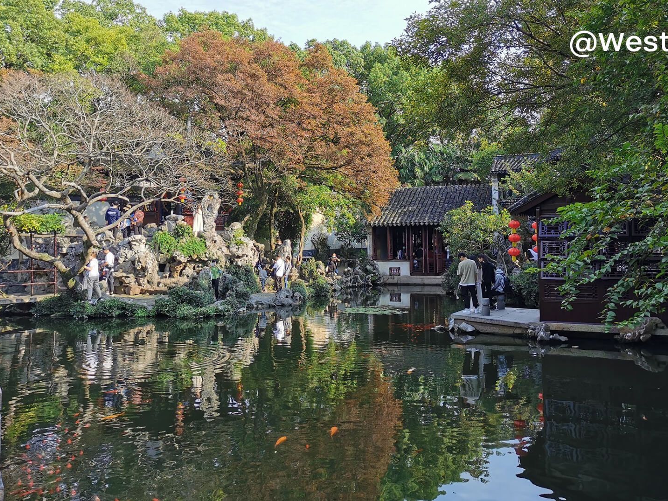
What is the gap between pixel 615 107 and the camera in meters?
7.64

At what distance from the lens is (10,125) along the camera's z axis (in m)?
16.4

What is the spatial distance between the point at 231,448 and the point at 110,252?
39.8 feet

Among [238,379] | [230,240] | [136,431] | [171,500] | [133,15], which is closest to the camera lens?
[171,500]

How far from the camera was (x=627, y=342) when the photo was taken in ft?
31.3

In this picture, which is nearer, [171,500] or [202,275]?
[171,500]

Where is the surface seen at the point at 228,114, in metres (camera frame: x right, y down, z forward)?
(-3.39, -4.38, 18.24)

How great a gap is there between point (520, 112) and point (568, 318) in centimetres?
423

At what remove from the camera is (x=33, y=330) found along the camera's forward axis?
495 inches

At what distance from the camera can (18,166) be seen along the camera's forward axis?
13.9m

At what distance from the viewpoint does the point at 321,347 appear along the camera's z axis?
1010 centimetres

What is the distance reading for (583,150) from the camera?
335 inches

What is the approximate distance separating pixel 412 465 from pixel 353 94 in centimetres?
1661

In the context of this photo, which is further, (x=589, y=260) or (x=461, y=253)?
(x=461, y=253)

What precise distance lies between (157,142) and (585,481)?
46.9 feet

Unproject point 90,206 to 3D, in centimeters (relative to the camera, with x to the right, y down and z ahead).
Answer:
(-956, -173, 2257)

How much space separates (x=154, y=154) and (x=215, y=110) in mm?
2881

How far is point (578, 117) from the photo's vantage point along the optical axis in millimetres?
8850

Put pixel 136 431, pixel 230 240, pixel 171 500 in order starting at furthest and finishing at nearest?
1. pixel 230 240
2. pixel 136 431
3. pixel 171 500

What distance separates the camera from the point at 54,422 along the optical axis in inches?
240

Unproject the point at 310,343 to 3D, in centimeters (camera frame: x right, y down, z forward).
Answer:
(-43, 175, 1057)

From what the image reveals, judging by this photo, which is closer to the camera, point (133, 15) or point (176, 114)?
point (176, 114)

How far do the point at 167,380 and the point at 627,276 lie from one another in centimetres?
600
